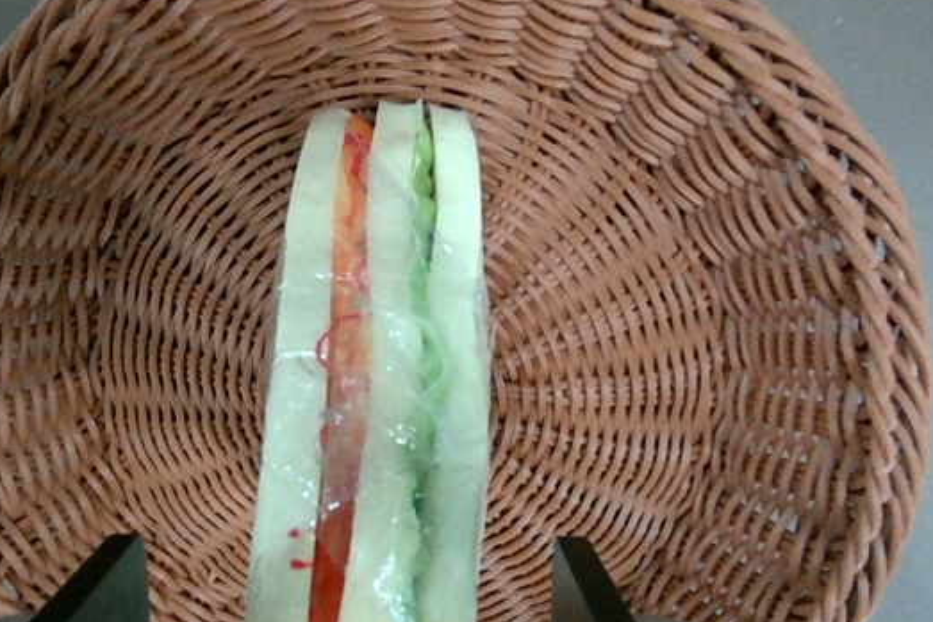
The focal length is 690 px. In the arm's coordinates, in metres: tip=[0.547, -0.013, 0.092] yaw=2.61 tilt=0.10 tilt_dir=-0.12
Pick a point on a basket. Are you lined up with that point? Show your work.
Basket: at (757, 332)
Going straight down, the gripper lands at: (354, 546)
Offset right in the image ~ 0.115 m
Offset up in the image ~ 0.037 m
Image right, in the arm's axes = (cos(yaw), sin(yaw)) = (cos(2.61), sin(2.61)) = (-0.862, 0.507)
Image up, in the arm's axes = (-sin(yaw), cos(yaw)) = (-0.507, -0.862)
Move = offset right * image right + offset up * image up = 0.115 * (-0.862, 0.507) + 0.037 * (-0.507, -0.862) = (-0.118, 0.026) m
Goal = tip + move = (0.547, -0.013) + (-0.118, 0.026) = (0.429, 0.013) m
Distance to move = sqrt((-0.118)**2 + 0.026**2) = 0.121 m
Lined up (within 0.02 m)? 0.121 >= 0.02, so no
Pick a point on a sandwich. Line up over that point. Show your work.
Sandwich: at (370, 423)
Going straight down, the gripper lands at: (354, 546)
Offset right in the image ~ 0.007 m
Offset up in the image ~ 0.034 m
Image right, in the arm's axes = (cos(yaw), sin(yaw)) = (cos(2.61), sin(2.61)) = (-0.862, 0.507)
Image up, in the arm's axes = (-sin(yaw), cos(yaw)) = (-0.507, -0.862)
Move = offset right * image right + offset up * image up = 0.007 * (-0.862, 0.507) + 0.034 * (-0.507, -0.862) = (-0.023, -0.026) m
Goal = tip + move = (0.547, -0.013) + (-0.023, -0.026) = (0.524, -0.039) m
Distance to move = sqrt((-0.023)**2 + (-0.026)**2) = 0.035 m
Lined up before moving (within 0.02 m)? 0.035 >= 0.02, so no
